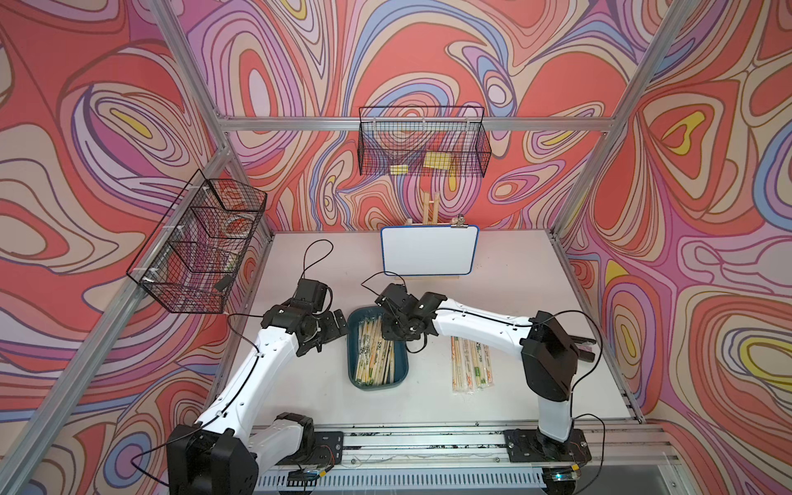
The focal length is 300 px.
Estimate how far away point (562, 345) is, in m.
0.50
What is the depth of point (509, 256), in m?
1.16
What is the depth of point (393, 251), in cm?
97.3
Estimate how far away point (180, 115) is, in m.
0.78
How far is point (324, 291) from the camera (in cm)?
66.8
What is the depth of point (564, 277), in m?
1.09
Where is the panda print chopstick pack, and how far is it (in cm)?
(482, 360), 89.3 cm
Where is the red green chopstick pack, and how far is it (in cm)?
(457, 347), 91.6 cm
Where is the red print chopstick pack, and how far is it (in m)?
(489, 376), 0.861 m
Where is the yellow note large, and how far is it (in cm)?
(432, 159), 91.1 cm
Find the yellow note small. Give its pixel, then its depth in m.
(402, 169), 0.843 m
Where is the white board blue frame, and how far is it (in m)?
(415, 250), 0.967 m
